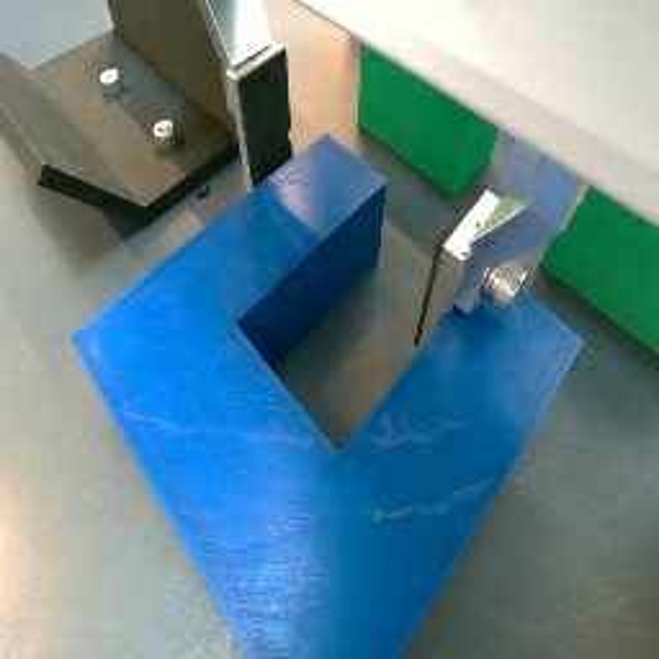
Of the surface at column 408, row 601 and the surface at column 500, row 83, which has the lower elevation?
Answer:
the surface at column 408, row 601
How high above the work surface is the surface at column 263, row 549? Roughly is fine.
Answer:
0.03 meters
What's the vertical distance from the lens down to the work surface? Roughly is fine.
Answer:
0.12 meters
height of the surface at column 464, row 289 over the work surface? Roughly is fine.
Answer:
0.03 meters
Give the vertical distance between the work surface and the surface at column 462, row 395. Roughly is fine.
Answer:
0.03 meters
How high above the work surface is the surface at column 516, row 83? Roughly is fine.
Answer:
0.09 meters
